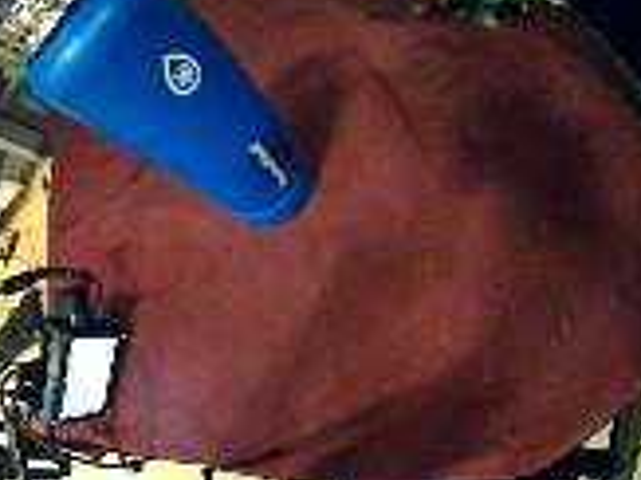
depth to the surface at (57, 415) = 9.1 inches
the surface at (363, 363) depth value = 11.2 inches
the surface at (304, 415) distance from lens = 11.2 inches
